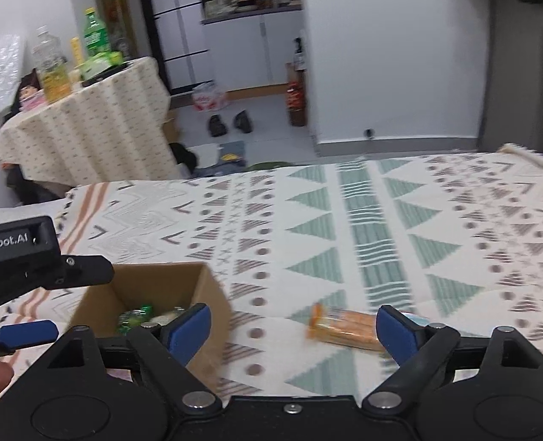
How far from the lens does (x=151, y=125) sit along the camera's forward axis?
88.3 cm

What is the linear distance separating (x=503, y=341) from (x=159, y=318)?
1.205 feet

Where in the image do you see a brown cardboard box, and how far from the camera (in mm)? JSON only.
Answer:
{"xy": [207, 292], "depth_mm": 302}

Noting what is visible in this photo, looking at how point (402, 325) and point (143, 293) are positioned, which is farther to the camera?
point (143, 293)

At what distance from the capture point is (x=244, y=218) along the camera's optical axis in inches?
21.53

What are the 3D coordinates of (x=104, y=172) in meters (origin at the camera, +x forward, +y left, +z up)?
(0.811, 0.480, 0.139)

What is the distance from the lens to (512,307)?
304 mm

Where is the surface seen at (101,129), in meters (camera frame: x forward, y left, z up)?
(0.758, 0.471, 0.253)

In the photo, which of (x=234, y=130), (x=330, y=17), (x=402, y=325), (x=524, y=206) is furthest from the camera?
(x=234, y=130)

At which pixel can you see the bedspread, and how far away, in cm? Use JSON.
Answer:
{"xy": [368, 228], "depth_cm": 47.0}

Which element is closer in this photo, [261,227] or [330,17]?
[261,227]

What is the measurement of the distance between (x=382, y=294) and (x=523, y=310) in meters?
0.196

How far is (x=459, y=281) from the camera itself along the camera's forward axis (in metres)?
0.356

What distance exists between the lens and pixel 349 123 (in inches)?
60.23

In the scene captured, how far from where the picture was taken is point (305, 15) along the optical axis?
1.237 meters

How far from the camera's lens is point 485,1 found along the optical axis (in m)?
0.997

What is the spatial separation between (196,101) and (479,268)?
8.285 feet

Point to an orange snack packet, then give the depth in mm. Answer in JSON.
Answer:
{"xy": [347, 326], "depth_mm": 315}

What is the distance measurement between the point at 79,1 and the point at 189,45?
1763mm

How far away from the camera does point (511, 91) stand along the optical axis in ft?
3.494
